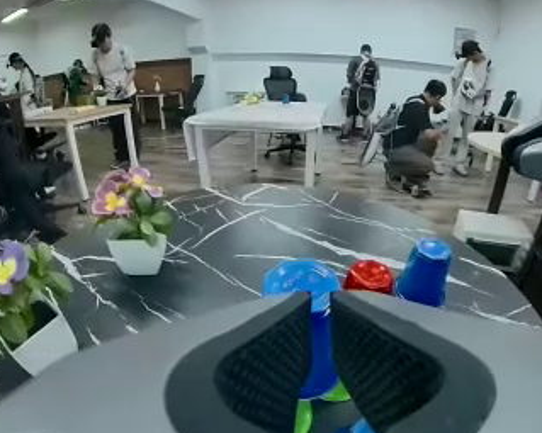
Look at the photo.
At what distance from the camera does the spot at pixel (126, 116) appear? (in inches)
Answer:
96.4 inches or so.
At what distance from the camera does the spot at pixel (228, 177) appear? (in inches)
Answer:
106.6 inches or so.
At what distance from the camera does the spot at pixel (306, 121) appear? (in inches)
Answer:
55.3 inches or so.
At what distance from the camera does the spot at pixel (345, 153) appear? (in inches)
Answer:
132.7 inches or so.
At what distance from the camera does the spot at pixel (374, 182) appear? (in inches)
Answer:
98.5 inches or so.
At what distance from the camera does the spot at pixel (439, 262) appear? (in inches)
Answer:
10.8 inches or so.
